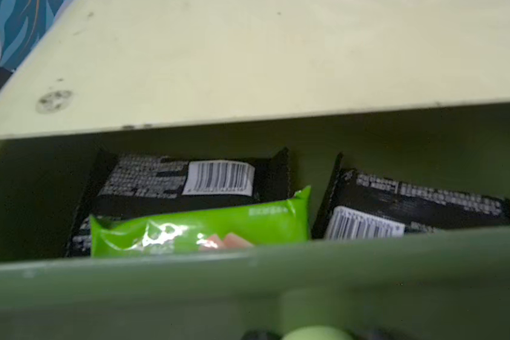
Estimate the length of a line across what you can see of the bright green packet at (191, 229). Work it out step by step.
Real size ~ 6.7 cm
Endpoints: (92, 243), (307, 214)
Size in the image = sqrt((307 - 92)**2 + (243 - 214)**2) = 217 px
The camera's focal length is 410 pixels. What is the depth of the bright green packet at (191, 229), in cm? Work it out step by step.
Depth = focal length * real size / size in the image = 410 * 6.7 / 217 = 12.7 cm
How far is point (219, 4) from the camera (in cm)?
15.4
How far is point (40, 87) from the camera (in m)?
0.118
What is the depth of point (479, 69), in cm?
11.9
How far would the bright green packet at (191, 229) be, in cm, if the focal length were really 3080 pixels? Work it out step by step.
Depth = focal length * real size / size in the image = 3080 * 6.7 / 217 = 95.1 cm
